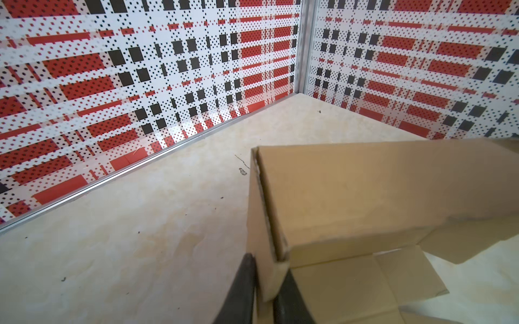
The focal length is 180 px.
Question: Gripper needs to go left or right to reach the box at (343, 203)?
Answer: Right.

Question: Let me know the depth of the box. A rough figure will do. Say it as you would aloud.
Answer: Sixty-seven millimetres.

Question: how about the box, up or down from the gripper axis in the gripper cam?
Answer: Up.

